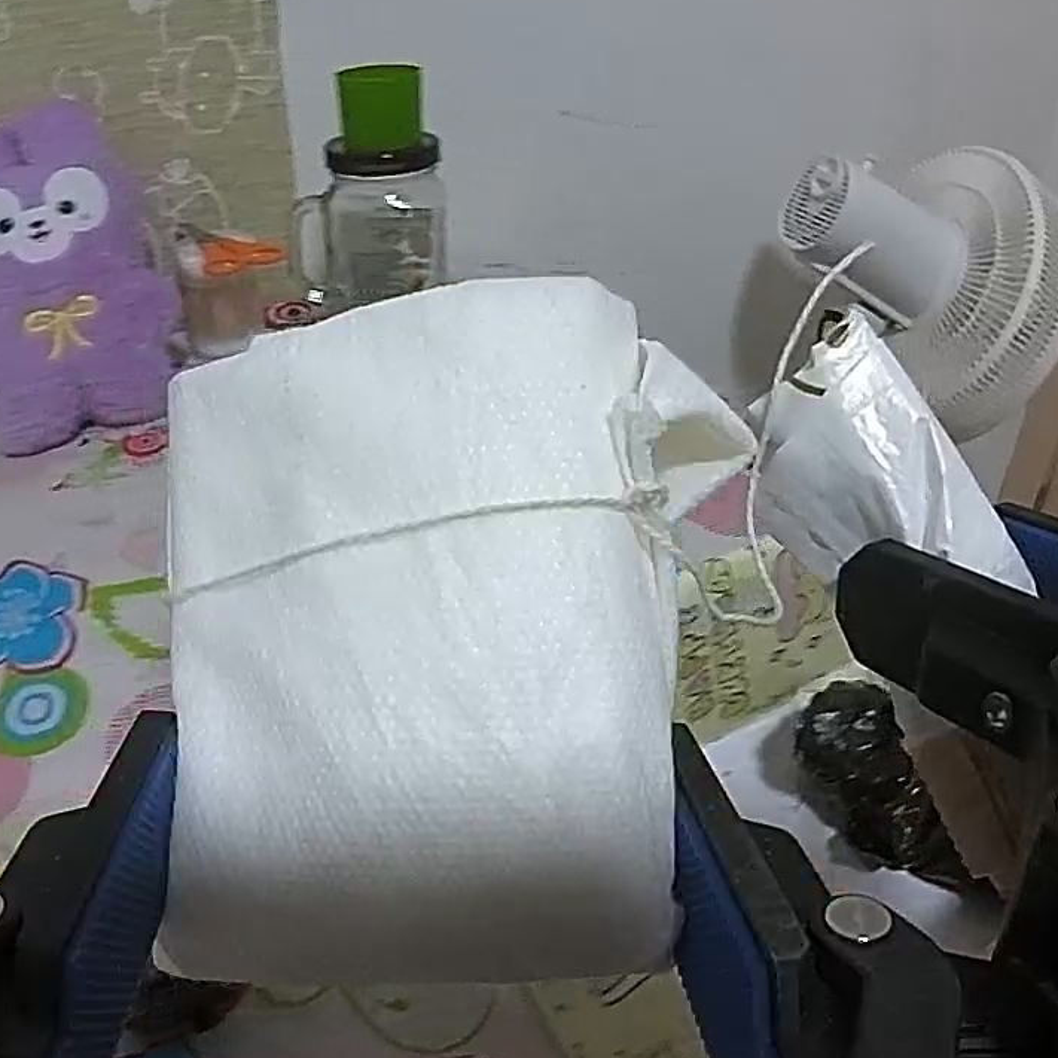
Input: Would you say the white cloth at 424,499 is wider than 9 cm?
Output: no
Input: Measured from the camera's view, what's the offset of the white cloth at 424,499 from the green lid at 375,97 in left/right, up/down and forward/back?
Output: right 2.0 cm, down 23.1 cm, back 39.2 cm
